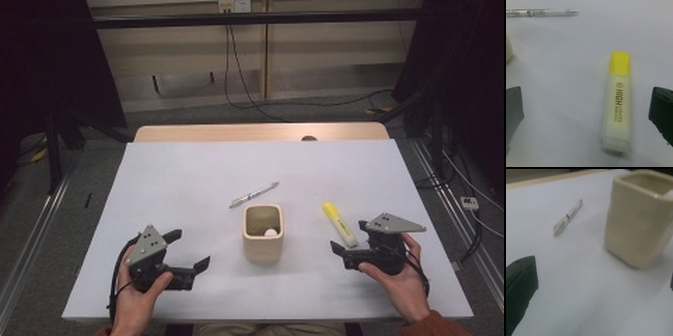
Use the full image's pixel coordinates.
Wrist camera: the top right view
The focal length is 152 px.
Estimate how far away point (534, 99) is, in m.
0.166
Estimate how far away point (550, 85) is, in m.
0.178
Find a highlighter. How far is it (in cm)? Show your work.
Location: (617, 101)
Edge pixels: (605, 101), (631, 102)
Size in the image = sqrt((631 - 605)^2 + (102 - 101)^2) = 26 px
Physical size ≈ 2.4 cm
Distance from the camera = focal length * physical size / size in the image = 152 * 2.4 / 26 = 14.0 cm
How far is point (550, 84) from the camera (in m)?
0.179
